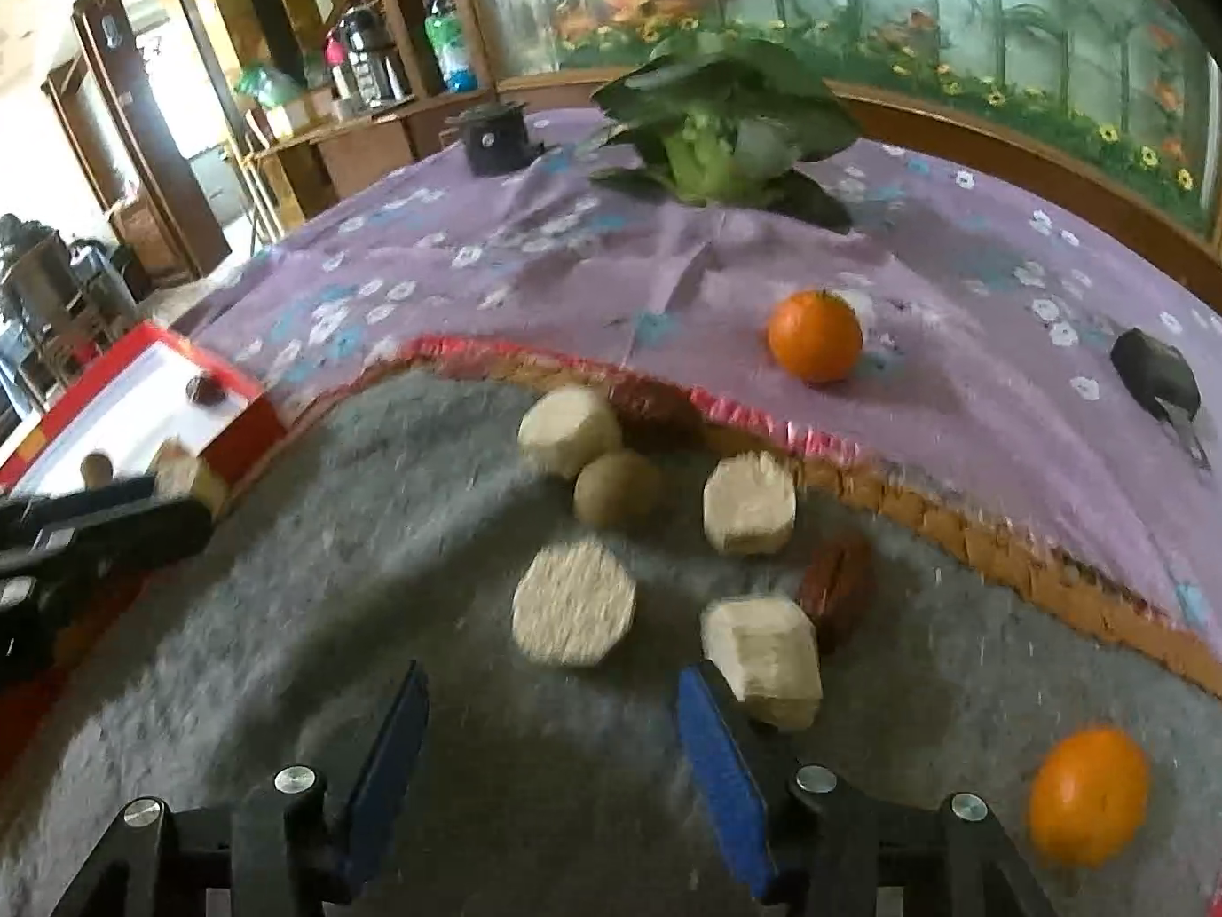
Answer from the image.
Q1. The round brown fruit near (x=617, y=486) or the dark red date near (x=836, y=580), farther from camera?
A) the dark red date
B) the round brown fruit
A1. B) the round brown fruit

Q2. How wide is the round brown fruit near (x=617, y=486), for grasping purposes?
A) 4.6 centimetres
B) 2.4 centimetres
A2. B) 2.4 centimetres

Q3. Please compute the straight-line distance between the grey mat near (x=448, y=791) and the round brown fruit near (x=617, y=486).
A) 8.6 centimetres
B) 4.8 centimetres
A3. A) 8.6 centimetres

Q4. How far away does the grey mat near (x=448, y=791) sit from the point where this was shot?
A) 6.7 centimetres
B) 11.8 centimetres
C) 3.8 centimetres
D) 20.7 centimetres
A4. B) 11.8 centimetres

